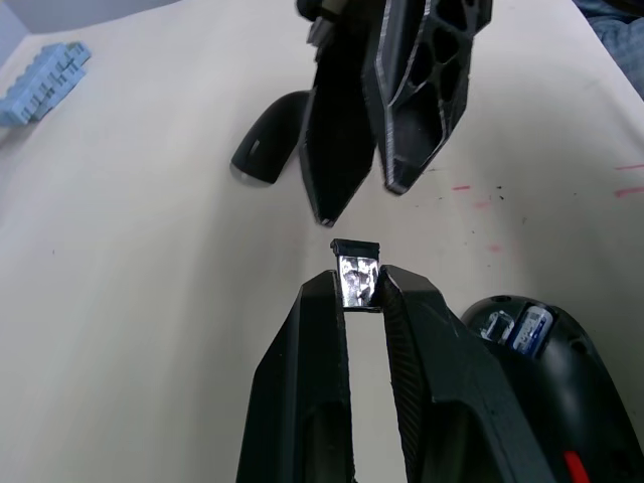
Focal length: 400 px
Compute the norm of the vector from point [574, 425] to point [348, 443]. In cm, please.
14.9 cm
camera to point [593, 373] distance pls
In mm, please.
173 mm
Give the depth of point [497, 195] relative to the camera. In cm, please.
26.1 cm
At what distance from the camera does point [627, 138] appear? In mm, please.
263 mm
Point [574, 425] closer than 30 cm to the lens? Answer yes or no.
yes
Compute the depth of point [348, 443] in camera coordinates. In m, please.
0.061 m
